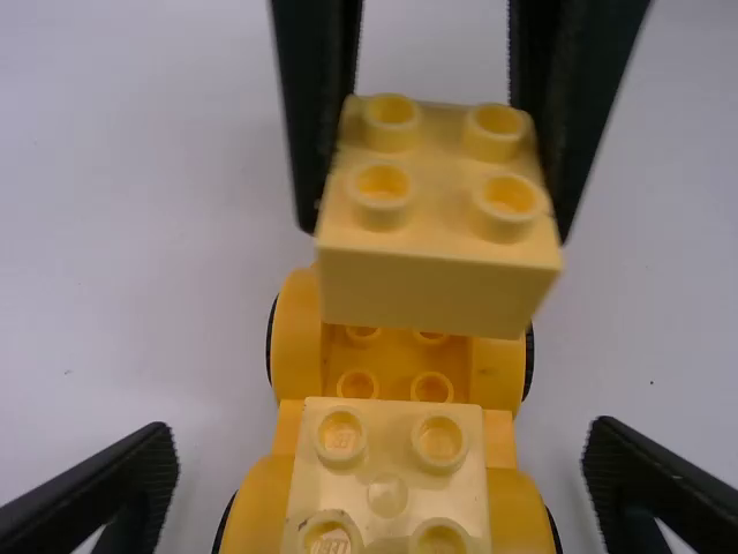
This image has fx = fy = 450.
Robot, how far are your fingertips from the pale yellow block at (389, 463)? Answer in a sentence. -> The distance from the fingertips to the pale yellow block at (389, 463) is 20 millimetres.
